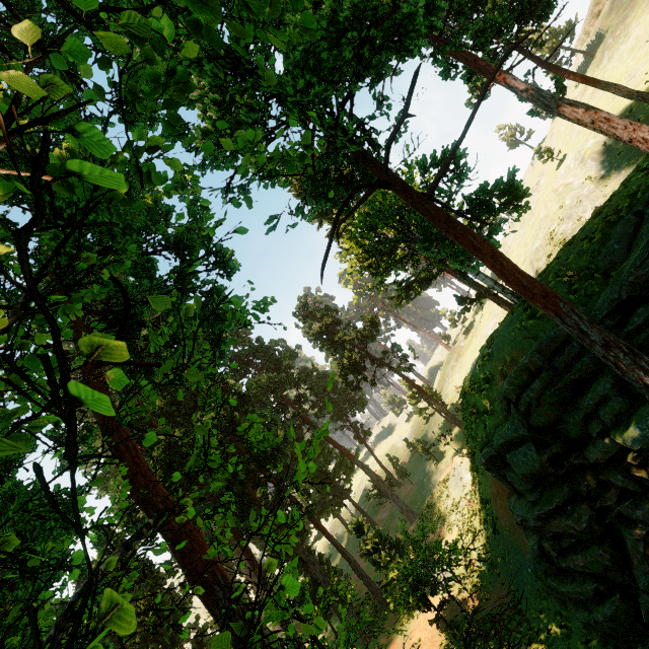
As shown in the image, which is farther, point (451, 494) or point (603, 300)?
point (451, 494)

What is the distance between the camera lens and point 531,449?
10.9 metres

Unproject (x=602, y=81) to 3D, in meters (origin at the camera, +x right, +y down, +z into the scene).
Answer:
(18.38, -16.03, 21.42)

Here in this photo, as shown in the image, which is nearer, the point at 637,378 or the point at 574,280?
the point at 637,378

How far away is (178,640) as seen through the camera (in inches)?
1286

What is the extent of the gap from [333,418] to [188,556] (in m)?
45.4

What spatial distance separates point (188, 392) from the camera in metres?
31.3

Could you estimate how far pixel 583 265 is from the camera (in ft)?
40.2

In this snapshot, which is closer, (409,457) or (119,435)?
(119,435)

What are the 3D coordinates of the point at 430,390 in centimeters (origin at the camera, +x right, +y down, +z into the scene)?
(1360, 853, 4166)

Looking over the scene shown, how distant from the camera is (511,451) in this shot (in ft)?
38.2

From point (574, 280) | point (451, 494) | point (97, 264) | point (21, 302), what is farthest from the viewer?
point (451, 494)

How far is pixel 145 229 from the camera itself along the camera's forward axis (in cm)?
1059

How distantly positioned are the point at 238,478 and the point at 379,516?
2929cm

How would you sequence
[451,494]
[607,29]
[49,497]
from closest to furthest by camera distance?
[49,497], [451,494], [607,29]

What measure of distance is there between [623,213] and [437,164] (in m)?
6.72

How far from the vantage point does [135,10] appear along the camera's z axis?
1643 millimetres

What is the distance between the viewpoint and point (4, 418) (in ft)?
6.59

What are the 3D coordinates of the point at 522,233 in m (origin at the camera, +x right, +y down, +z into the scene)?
(29.11, -13.33, 47.66)

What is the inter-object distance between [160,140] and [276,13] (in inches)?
101

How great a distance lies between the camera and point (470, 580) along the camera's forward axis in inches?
734

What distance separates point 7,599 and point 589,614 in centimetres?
2002

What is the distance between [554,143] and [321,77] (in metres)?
54.9
